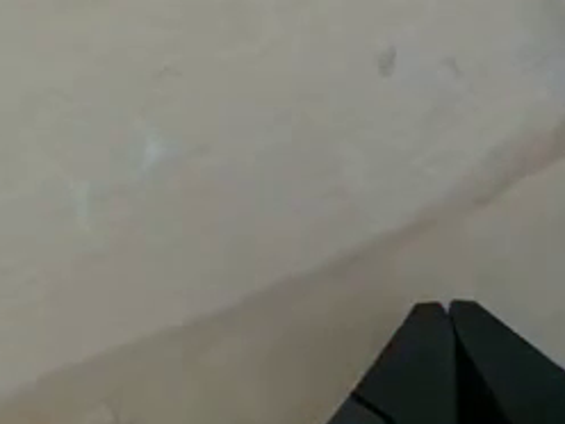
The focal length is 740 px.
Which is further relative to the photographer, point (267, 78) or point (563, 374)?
point (267, 78)

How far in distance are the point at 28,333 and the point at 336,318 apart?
1.64 inches

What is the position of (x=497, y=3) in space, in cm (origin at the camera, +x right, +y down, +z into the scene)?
(3.2, -3.1, 10.6)

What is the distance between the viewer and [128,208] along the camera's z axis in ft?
0.35

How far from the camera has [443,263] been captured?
10.1 centimetres

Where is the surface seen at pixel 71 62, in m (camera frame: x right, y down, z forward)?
(-0.030, -0.022, 0.110)

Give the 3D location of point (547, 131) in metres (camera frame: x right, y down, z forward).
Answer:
(0.038, -0.012, 0.102)

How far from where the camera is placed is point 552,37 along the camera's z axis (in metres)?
0.10

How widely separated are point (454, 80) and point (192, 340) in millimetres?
52

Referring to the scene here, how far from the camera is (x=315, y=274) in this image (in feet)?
0.34

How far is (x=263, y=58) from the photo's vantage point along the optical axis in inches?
4.24

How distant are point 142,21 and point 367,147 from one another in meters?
0.04

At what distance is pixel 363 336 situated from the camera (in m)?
0.10

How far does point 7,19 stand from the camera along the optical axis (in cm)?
11.2

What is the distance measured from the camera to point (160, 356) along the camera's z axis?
10.3 cm

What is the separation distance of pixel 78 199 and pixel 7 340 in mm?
21

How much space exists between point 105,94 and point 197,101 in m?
0.01

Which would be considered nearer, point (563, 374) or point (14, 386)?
point (563, 374)

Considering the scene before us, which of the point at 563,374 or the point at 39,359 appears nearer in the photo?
the point at 563,374

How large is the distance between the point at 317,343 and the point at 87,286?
0.03m

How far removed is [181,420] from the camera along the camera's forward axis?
0.332ft
